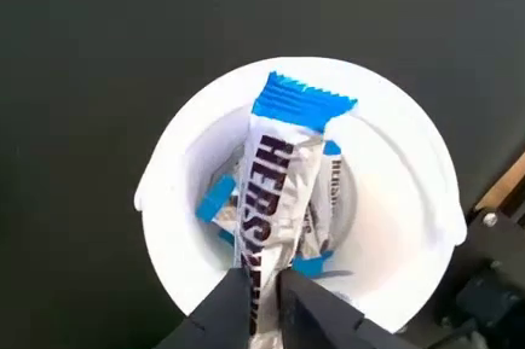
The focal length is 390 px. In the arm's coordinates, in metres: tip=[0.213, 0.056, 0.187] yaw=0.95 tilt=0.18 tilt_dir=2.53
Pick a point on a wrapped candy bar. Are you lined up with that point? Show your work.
Wrapped candy bar: pixel (272, 230)
Where the gripper would land: (246, 195)
Gap right in the image ≈ -0.001 m
Gap up in the image ≈ 0.018 m (measured parallel to the ground, though from here the point appears below the landing spot)
Image right, in the arm's axes = (cos(yaw), sin(yaw)) = (cos(0.95), sin(0.95)) = (0.582, 0.813)
Image up, in the arm's axes = (-sin(yaw), cos(yaw)) = (-0.813, 0.582)
Move = gap right × image right + gap up × image up = -0.001 × (0.582, 0.813) + 0.018 × (-0.813, 0.582) = (-0.015, 0.010) m
New position = tip + move = (0.213, 0.056) + (-0.015, 0.010) = (0.198, 0.066) m
Length of the move = √((-0.015)² + 0.010²) = 0.018 m
Lined up (within 0.02 m)? 0.018 < 0.02, so yes
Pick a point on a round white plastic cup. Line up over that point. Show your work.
Round white plastic cup: pixel (169, 230)
Where the gripper would land: (246, 195)
Gap right in the image ≈ -0.042 m
Gap up in the image ≈ -0.004 m
Image right, in the arm's axes = (cos(yaw), sin(yaw)) = (cos(0.95), sin(0.95)) = (0.582, 0.813)
Image up, in the arm's axes = (-sin(yaw), cos(yaw)) = (-0.813, 0.582)
Move = gap right × image right + gap up × image up = -0.042 × (0.582, 0.813) + (-0.004) × (-0.813, 0.582) = (-0.021, -0.036) m
New position = tip + move = (0.213, 0.056) + (-0.021, -0.036) = (0.192, 0.020) m
Length of the move = √((-0.021)² + (-0.036)²) = 0.042 m
Lined up before moving (within 0.02 m)? 0.042 ≥ 0.02, so no
